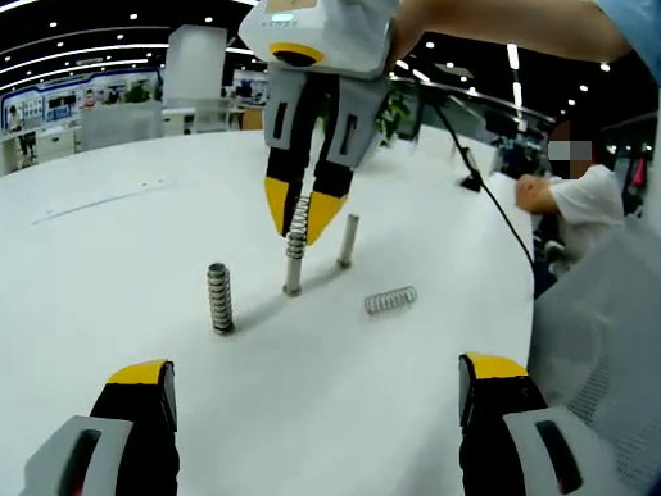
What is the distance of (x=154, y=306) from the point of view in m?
0.19

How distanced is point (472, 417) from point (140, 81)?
21.881 feet

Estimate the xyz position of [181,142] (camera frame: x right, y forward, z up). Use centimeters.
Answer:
(-51.2, 79.1, 36.3)

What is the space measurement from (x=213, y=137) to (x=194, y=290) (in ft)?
2.97

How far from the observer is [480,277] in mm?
326

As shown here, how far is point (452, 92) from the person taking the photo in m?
4.58

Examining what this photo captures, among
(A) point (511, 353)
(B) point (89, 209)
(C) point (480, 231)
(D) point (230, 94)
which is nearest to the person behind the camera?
(A) point (511, 353)

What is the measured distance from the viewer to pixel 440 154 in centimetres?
133.8

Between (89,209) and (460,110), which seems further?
(460,110)

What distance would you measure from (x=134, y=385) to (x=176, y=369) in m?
0.10

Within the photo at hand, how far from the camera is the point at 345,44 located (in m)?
0.10

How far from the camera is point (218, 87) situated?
4.35m

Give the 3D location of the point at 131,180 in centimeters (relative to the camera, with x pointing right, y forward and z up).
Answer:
(-40.5, 43.6, 13.6)

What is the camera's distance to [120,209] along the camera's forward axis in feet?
1.06

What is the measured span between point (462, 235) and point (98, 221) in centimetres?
58.7

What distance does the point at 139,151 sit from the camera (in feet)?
2.12

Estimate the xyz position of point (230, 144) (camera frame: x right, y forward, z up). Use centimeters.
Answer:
(-33.7, 83.3, 35.2)

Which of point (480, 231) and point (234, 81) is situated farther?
point (234, 81)

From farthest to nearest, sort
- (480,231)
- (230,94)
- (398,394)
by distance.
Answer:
1. (230,94)
2. (480,231)
3. (398,394)

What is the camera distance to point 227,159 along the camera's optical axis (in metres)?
0.64

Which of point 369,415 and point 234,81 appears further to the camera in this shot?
point 234,81

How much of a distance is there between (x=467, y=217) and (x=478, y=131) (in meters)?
5.17

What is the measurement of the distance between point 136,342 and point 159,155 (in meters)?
0.65
